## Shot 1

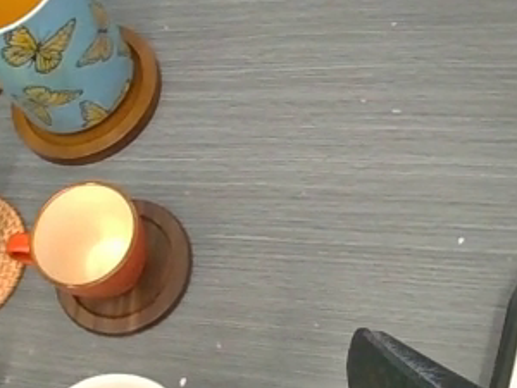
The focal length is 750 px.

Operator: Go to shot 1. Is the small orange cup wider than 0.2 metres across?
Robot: no
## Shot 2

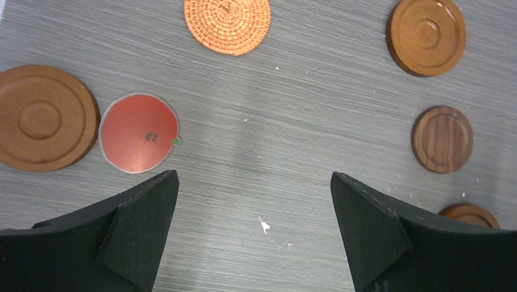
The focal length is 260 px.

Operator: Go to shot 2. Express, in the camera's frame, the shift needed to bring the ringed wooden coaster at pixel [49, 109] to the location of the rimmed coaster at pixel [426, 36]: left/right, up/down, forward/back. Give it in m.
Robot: 0.436 metres right, then 0.106 metres up, then 0.071 metres forward
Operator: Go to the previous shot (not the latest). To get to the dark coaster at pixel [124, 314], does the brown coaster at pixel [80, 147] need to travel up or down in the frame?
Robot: down
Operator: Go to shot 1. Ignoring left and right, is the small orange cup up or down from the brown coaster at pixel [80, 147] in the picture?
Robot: down
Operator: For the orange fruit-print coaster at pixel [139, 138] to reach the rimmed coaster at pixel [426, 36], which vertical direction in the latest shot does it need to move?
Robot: up
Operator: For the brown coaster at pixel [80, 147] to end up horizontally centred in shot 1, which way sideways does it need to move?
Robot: right
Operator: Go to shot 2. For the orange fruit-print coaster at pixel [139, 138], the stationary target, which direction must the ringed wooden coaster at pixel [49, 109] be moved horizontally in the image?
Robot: right
